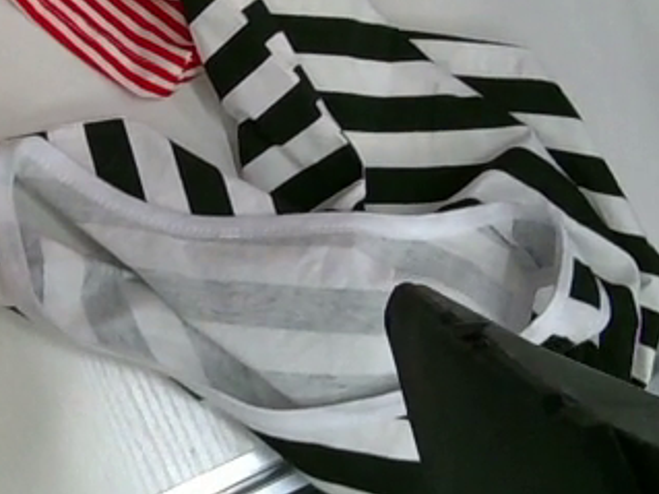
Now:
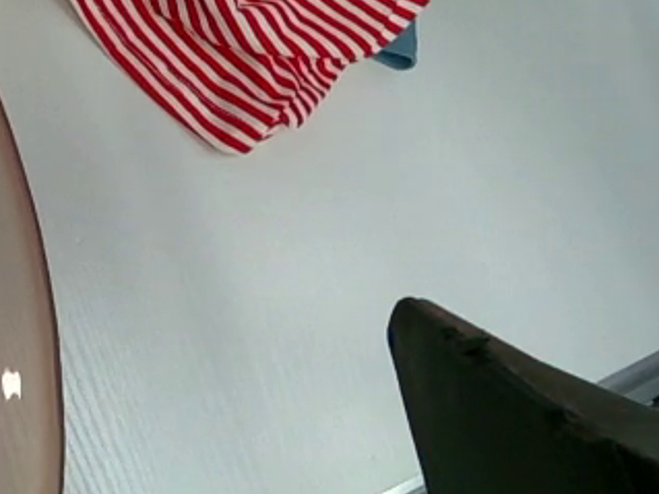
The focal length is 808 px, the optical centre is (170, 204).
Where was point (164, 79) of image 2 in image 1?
[83, 33]
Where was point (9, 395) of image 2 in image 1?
out of view
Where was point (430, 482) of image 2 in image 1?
on the gripper
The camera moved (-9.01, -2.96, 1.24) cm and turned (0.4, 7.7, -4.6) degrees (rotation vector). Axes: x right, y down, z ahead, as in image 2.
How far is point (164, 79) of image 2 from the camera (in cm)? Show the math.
In image 1: (83, 33)
Lens distortion: small
Without the rotation = (83, 33) rotated by (-0.4, -7.7, 4.6) degrees = (-15, 24)
Parallax in x = -15 - 164 = -179 px
Pixels from centre = -15 - 170 = -185 px
Depth = (focal length * move right - pixels from centre * move ahead) / parallax = (808 * (-9.01) - (-185) * 1.24) / (-179) = (-7280.08 - (-229.4)) / (-179) = -7050.68 / (-179) = 39.4 cm
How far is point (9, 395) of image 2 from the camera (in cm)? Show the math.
In image 1: out of view, so can't triangulate
Depth by eye ~ 25.0 cm
